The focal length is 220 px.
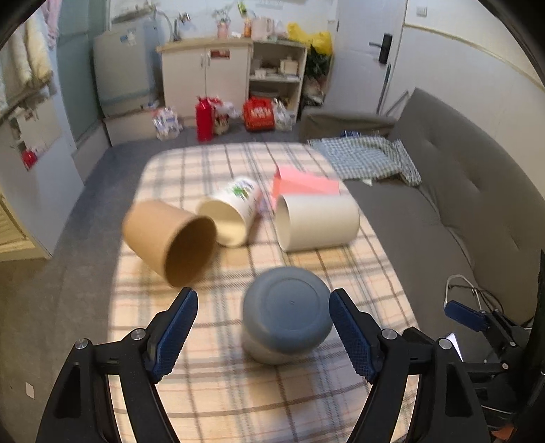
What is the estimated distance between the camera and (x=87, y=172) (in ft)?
3.731

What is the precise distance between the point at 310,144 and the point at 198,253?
818mm

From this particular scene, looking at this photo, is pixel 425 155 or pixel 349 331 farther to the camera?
pixel 425 155

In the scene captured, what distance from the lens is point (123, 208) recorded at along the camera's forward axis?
98.2cm

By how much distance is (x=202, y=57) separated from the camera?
4.165 feet

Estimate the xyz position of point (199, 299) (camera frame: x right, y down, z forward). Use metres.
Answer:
(-0.084, 0.090, 0.227)

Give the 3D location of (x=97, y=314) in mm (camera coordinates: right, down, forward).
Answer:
(-701, 362, 586)

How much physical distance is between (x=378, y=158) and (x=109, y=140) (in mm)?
2087

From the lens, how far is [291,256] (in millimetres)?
286

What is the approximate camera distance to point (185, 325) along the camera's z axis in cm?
8.2

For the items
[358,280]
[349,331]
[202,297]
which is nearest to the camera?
[349,331]

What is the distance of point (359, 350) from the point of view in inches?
2.54

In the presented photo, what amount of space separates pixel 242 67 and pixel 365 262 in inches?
69.86

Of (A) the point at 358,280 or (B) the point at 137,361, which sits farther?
(A) the point at 358,280

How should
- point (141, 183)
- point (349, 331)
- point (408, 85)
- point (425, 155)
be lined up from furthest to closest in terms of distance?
1. point (408, 85)
2. point (425, 155)
3. point (141, 183)
4. point (349, 331)

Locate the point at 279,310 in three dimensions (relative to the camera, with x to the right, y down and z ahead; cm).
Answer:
(0.5, 5.8, 13.2)

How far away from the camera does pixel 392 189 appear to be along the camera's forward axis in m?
0.814

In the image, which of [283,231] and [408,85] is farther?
[408,85]

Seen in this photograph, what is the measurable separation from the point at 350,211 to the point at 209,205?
175 mm

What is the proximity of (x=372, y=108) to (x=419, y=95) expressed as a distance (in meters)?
0.531

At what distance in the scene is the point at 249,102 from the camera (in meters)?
1.590

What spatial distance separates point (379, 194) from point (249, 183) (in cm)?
65.3

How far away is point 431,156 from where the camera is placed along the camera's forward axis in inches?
30.40
